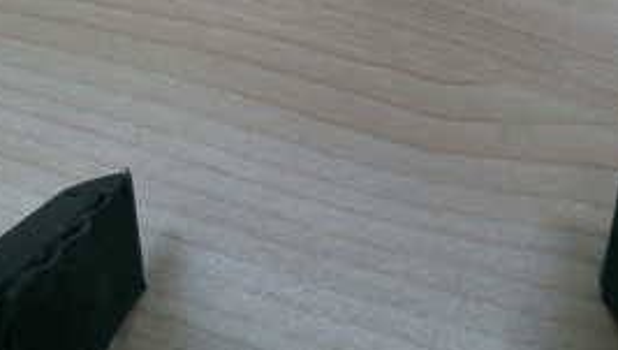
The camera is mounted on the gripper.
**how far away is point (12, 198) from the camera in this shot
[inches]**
4.3 in

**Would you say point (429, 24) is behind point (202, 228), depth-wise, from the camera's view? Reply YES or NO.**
YES

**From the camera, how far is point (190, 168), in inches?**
4.4 in

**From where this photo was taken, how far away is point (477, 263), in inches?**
4.0 in

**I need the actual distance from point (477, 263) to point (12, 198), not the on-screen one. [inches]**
3.9 in

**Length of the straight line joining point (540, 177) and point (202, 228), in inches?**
2.9 in

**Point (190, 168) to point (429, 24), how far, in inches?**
2.7 in

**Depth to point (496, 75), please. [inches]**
4.7 in

